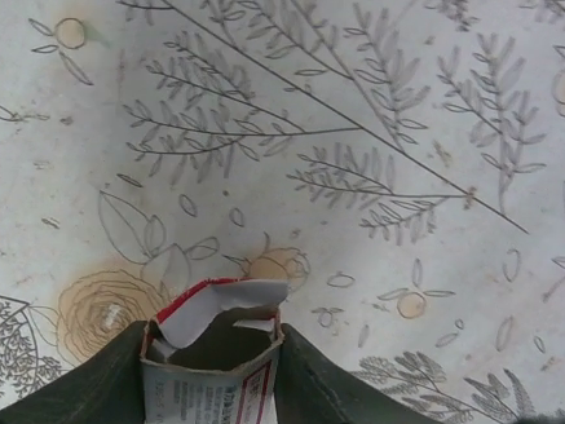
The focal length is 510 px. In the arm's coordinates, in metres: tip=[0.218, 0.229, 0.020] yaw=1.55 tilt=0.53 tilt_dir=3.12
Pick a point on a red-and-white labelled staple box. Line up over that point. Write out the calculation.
Red-and-white labelled staple box: at (208, 409)
Going straight down, the gripper lands at: (210, 335)
Error right in the picture ≈ -0.001 m
Error up in the picture ≈ -0.011 m
Picture right, in the arm's axes = (cos(yaw), sin(yaw)) = (cos(1.55), sin(1.55)) = (0.021, 1.000)
Picture up, in the arm's axes = (-sin(yaw), cos(yaw)) = (-1.000, 0.021)
Move = error right · picture right + error up · picture up = -0.001 · (0.021, 1.000) + (-0.011) · (-1.000, 0.021) = (0.011, -0.001) m
Goal = tip + move = (0.218, 0.229) + (0.011, -0.001) = (0.229, 0.228) m
Distance to move = √(0.011² + (-0.001)²) = 0.011 m
Already lined up (within 0.02 m)? 0.011 < 0.02, so yes
